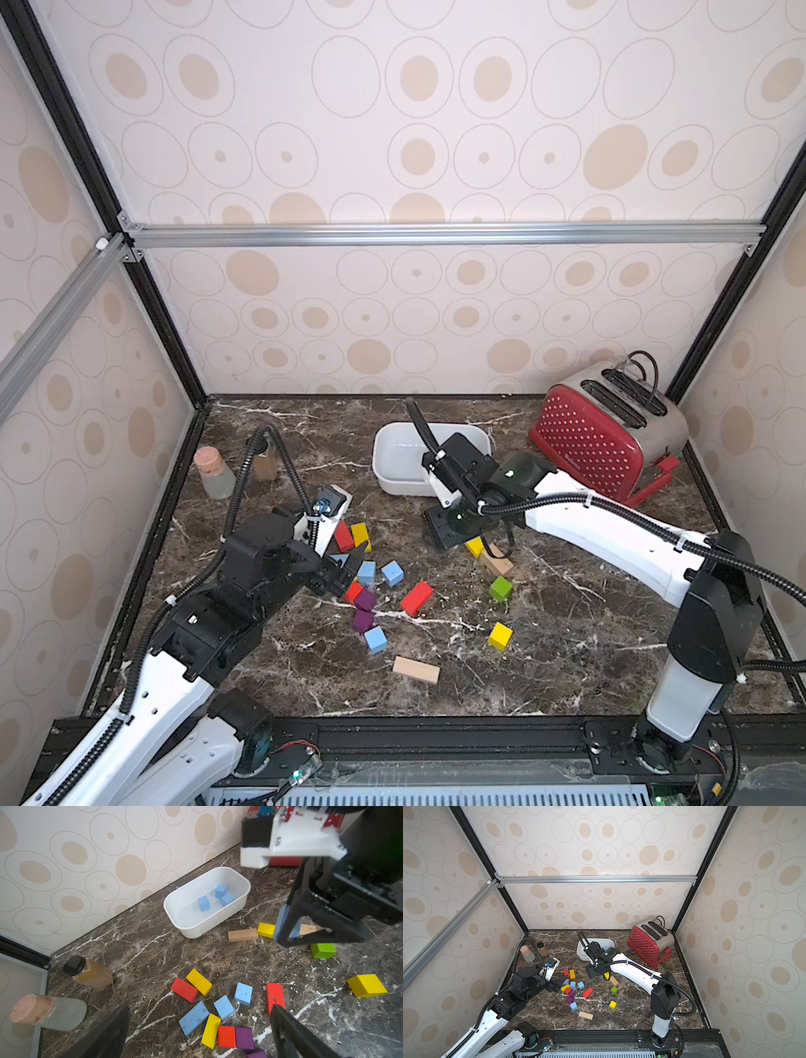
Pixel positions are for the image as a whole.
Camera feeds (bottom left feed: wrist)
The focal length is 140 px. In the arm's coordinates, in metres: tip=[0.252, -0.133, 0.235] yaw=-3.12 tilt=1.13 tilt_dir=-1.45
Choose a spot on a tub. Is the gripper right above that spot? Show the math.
Tub: pixel (196, 930)
Where the gripper would land: (224, 1032)
Error right in the image ~ -0.050 m
Error up in the image ~ 0.211 m
Image right, in the arm's axes = (cos(yaw), sin(yaw)) = (cos(-3.12), sin(-3.12)) = (-1.000, -0.022)
Image up, in the arm's axes = (-sin(yaw), cos(yaw)) = (0.022, -1.000)
Move = error right * image right + error up * image up = -0.050 * (-1.000, -0.022) + 0.211 * (0.022, -1.000) = (0.055, -0.210) m
Target = tip + move = (0.252, -0.133) + (0.055, -0.210) = (0.307, -0.343) m
Distance to move = sqrt(0.055**2 + (-0.210)**2) = 0.217 m
Lined up (within 0.02 m)? 0.217 >= 0.02, so no
